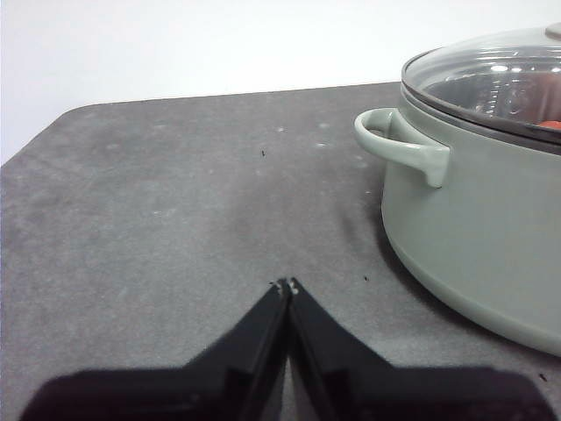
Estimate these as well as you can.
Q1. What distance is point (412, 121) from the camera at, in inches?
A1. 9.9 in

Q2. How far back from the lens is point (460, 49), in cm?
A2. 33.3 cm

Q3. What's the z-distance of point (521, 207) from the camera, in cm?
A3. 19.9 cm

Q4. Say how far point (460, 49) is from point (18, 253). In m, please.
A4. 0.423 m

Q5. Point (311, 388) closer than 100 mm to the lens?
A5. yes

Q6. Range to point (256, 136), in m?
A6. 0.572 m

